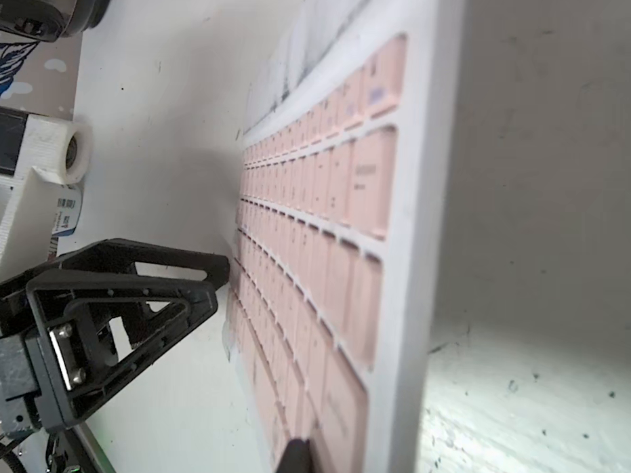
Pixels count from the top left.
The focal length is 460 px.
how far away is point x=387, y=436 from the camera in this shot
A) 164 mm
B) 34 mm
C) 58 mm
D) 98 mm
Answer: C
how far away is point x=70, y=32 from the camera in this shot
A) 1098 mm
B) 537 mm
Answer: B
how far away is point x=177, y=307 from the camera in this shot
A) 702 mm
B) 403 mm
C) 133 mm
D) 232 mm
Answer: D
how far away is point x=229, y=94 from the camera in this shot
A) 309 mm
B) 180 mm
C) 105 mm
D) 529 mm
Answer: A
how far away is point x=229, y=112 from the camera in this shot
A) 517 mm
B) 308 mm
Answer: B
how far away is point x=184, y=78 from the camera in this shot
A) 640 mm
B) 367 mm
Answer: B
